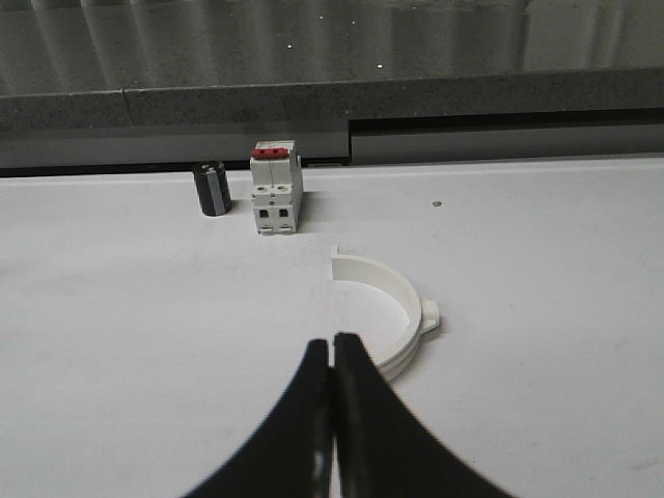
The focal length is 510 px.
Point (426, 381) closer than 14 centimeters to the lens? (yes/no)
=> no
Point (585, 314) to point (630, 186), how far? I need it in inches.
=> Around 8.2 inches, point to point.
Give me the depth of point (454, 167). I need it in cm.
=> The depth is 54.5 centimeters.
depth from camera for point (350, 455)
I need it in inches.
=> That's 3.2 inches.
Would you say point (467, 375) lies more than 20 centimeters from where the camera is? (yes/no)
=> yes
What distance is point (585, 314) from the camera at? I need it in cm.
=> Depth: 34.6 centimeters.
